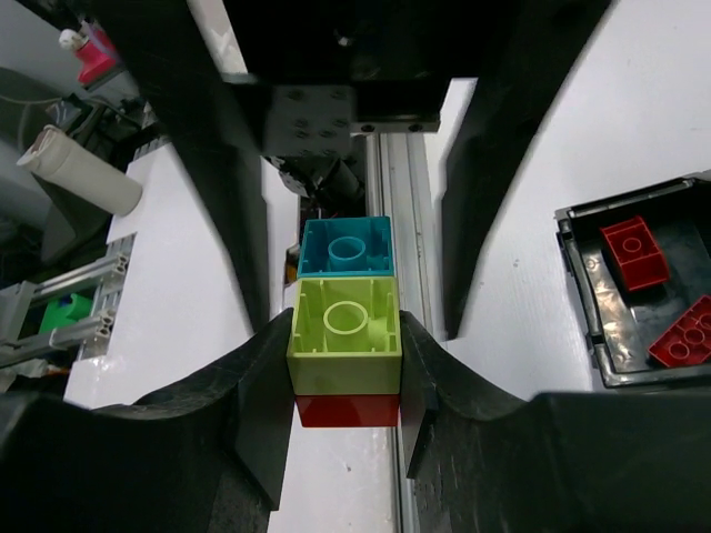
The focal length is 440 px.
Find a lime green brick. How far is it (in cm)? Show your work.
Position in the image: (344, 347)
Opposite edges: (343, 278), (345, 394)
Size in pixels = sqrt((345 - 343)^2 + (394 - 278)^2) = 116 px
Real size ≈ 3.6 cm
Distance = focal length * real size / size in pixels = 440 * 3.6 / 116 = 13.7 cm
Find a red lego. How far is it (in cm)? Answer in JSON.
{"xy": [640, 261], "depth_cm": 35.3}
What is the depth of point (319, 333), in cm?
13.4
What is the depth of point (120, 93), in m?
2.491
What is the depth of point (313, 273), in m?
0.143
